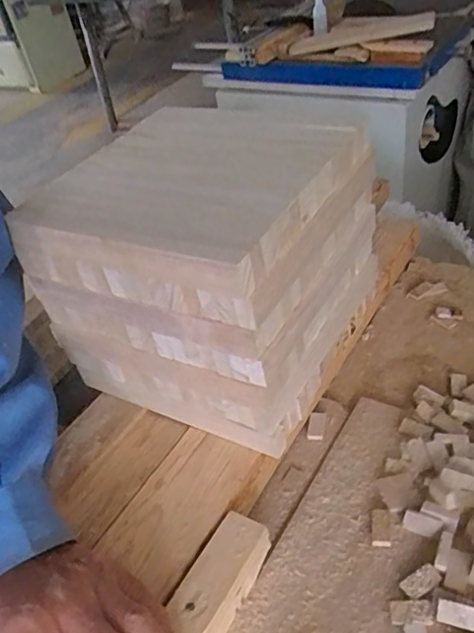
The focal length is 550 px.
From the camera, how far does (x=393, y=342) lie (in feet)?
1.822

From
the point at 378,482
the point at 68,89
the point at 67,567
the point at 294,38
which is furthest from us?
the point at 68,89

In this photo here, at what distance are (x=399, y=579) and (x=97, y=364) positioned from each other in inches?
11.51

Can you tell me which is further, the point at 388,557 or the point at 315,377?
the point at 315,377

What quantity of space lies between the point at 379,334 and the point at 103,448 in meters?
0.291

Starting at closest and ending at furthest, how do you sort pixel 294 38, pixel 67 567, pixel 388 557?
pixel 67 567 → pixel 388 557 → pixel 294 38

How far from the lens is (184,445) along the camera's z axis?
1.473 ft

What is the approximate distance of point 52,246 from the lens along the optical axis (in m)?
0.398

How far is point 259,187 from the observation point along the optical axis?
14.40 inches

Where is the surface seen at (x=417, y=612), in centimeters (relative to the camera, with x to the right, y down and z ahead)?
(11.6, 19.0, 34.7)

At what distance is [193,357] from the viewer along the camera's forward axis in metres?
0.398

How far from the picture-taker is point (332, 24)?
46.81 inches

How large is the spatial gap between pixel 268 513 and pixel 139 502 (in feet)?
0.327

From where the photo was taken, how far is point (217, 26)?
218.9cm

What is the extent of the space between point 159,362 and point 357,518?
190mm

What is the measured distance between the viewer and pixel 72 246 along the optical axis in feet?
1.263

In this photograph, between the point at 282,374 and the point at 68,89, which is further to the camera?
the point at 68,89

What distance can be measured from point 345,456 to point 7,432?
0.259m

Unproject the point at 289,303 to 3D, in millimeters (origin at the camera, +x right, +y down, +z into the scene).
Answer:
(36, -9, 384)

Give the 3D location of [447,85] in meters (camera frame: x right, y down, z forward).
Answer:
(0.479, -0.523, 1.266)

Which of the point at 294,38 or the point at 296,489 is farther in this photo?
the point at 294,38

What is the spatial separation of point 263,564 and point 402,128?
1034 millimetres

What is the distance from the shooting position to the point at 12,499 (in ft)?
1.144
